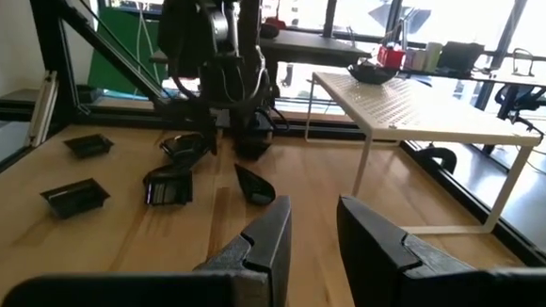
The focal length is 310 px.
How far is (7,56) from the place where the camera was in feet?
9.360

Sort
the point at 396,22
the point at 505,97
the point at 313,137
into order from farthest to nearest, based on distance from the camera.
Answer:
1. the point at 396,22
2. the point at 505,97
3. the point at 313,137

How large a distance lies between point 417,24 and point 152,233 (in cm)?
366.3

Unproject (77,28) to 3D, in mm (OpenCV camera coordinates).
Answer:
(-351, -225, 567)

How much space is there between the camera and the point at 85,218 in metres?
0.390

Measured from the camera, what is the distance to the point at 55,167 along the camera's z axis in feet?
1.606

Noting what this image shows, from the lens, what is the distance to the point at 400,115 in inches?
15.56

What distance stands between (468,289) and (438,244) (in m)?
0.427

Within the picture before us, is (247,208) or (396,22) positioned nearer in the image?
(247,208)

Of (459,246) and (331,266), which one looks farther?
(459,246)

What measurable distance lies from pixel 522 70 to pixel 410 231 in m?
4.161

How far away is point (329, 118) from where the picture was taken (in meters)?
0.777

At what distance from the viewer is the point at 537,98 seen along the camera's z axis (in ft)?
10.368

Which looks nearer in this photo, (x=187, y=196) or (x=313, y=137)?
(x=187, y=196)

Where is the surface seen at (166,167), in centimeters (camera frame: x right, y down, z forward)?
(-16.9, 2.2, 49.4)

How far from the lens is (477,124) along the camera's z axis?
392 millimetres

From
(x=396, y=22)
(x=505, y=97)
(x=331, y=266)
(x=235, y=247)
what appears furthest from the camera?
(x=396, y=22)

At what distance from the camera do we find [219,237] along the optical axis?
1.254 feet

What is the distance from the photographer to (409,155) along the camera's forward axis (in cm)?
66.4

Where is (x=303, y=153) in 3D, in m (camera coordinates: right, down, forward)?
(0.063, -0.001, 0.623)

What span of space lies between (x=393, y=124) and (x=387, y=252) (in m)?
0.318

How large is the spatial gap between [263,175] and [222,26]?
0.253 metres

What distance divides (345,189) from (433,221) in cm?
14.3
